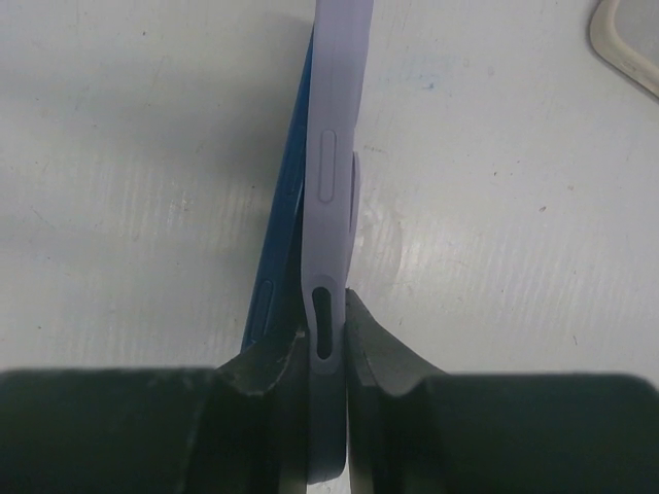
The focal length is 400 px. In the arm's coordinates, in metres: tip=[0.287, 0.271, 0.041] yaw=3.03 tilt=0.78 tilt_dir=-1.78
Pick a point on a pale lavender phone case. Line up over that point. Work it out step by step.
Pale lavender phone case: pixel (335, 154)
Where the gripper would land: (326, 299)
Gap right in the image ≈ -0.001 m
Gap up in the image ≈ 0.047 m
Image right, in the arm's axes = (cos(yaw), sin(yaw)) = (cos(3.03), sin(3.03)) = (-0.994, 0.111)
Image up, in the arm's axes = (-sin(yaw), cos(yaw)) = (-0.111, -0.994)
Move = gap right × image right + gap up × image up = -0.001 × (-0.994, 0.111) + 0.047 × (-0.111, -0.994) = (-0.004, -0.047) m
New position = tip + move = (0.287, 0.271) + (-0.004, -0.047) = (0.283, 0.224) m
Distance to move = √((-0.004)² + (-0.047)²) = 0.047 m
Lined up before the move (within 0.02 m)? 0.047 ≥ 0.02, so no
